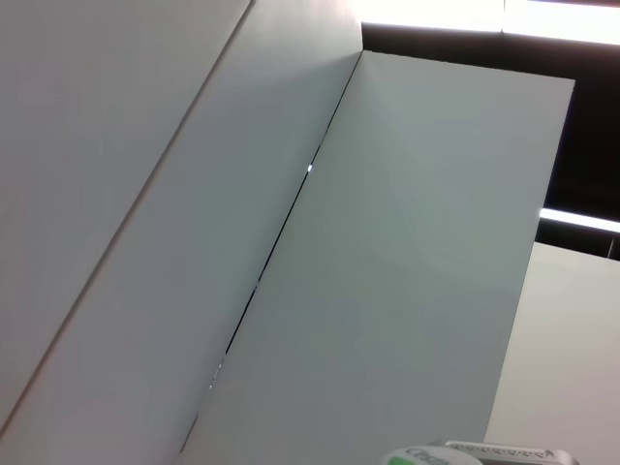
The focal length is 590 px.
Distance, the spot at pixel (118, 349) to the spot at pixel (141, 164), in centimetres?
20.0 centimetres.

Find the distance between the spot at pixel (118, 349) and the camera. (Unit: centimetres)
62.9 centimetres.

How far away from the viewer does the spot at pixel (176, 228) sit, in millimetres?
673 millimetres.

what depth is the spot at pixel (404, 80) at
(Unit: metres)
1.116 metres.

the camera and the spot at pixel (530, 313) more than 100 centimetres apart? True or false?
True.

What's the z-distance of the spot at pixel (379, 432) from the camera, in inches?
32.5 inches.

